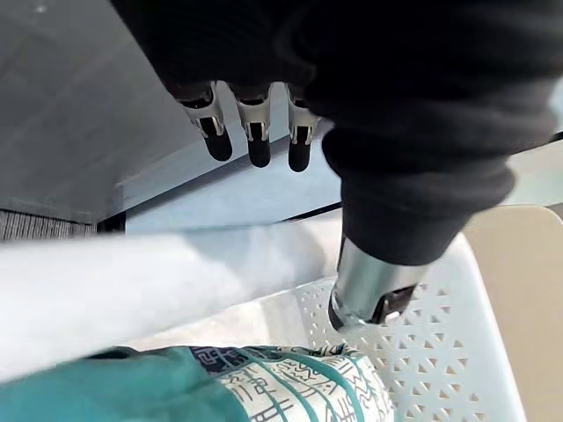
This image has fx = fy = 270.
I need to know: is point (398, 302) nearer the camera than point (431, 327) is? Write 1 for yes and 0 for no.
1
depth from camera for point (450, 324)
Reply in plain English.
It's roughly 156 mm from the lens.
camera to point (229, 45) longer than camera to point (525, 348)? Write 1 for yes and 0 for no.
0
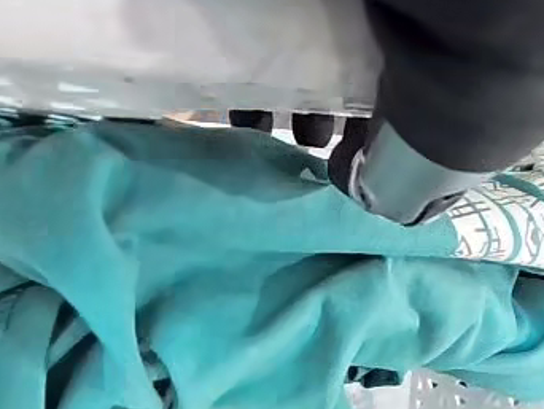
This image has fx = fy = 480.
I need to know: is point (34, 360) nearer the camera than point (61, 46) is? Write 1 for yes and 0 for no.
0
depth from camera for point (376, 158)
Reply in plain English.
It's roughly 83 mm from the lens.
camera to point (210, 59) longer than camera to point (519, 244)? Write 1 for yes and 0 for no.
0
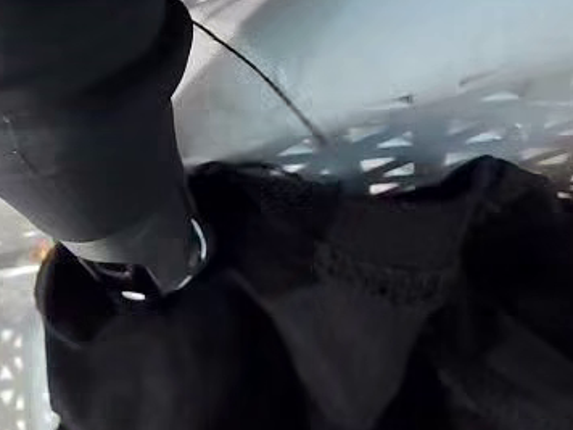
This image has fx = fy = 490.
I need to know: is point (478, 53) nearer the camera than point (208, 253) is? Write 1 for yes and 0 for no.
1
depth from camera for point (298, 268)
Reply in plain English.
It's roughly 102 mm from the lens.
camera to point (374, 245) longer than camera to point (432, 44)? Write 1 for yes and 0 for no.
1
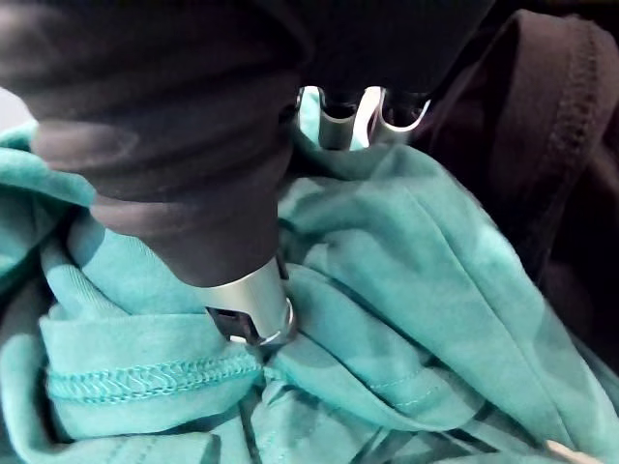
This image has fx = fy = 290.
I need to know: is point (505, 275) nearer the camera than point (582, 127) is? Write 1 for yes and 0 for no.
1
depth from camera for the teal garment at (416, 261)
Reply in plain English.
It's roughly 85 mm from the lens.
